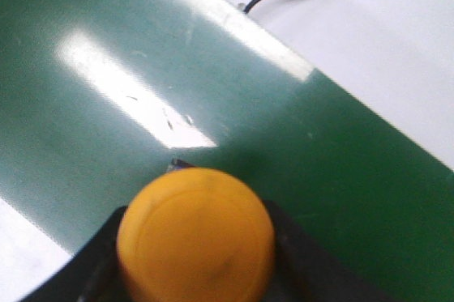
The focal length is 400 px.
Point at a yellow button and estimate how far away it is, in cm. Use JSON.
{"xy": [195, 239], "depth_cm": 8.8}
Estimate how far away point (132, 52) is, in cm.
20.1
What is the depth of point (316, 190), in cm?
19.2
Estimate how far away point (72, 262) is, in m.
0.085
